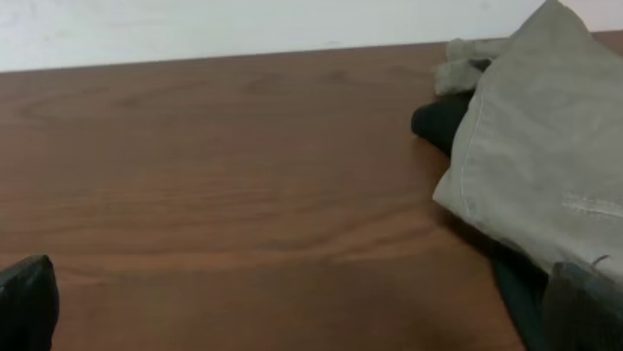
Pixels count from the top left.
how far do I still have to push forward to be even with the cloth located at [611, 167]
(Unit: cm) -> Approx. 18 cm
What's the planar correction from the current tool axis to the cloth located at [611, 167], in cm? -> 18 cm right and 7 cm down
